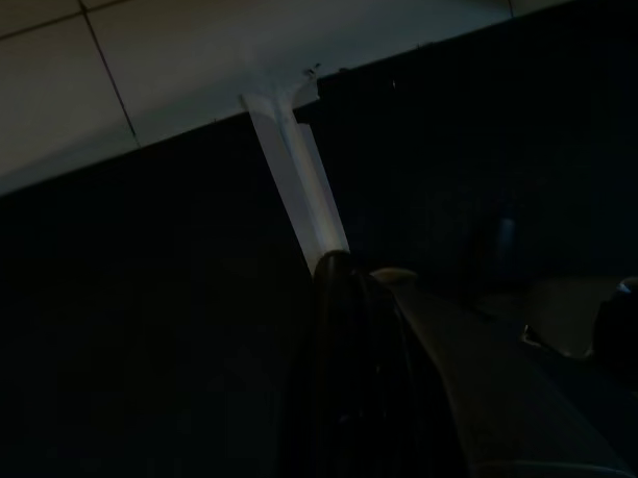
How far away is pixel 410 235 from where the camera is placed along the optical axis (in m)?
0.692

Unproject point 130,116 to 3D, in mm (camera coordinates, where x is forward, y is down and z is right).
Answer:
(625, -182, -278)

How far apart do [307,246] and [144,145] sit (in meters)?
0.288

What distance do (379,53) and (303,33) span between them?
0.388ft

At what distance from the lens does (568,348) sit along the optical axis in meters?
0.402

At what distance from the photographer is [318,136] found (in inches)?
25.70

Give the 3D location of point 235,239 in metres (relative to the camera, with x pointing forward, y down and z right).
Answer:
(0.664, 0.000, -0.132)

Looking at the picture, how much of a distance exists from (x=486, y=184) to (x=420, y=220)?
0.123m

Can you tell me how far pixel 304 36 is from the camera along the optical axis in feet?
2.059

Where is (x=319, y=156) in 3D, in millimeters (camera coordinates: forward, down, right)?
(658, -128, 0)

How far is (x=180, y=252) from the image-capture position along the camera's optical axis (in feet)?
2.152

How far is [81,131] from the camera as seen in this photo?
62.3cm

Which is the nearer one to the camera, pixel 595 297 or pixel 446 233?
pixel 595 297

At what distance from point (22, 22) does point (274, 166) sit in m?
0.397

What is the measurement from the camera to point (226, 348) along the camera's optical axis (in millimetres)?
698

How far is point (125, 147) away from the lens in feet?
2.068

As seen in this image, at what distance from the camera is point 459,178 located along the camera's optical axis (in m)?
0.681

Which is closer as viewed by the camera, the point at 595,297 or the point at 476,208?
the point at 595,297

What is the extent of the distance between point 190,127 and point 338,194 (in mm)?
245

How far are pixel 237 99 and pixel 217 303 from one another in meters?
0.317

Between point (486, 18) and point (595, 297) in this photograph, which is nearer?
point (595, 297)
